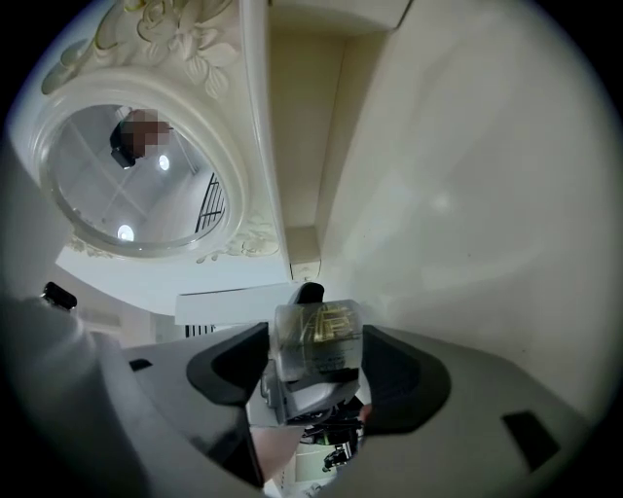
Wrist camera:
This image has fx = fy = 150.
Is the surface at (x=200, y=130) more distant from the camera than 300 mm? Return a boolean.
false

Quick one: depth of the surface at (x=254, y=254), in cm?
51.5 cm

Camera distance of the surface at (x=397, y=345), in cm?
6.4 cm

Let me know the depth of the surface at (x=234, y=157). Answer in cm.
18.0 cm

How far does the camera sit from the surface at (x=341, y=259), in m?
0.232 m

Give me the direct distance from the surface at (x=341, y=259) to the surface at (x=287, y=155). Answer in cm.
18.5 cm

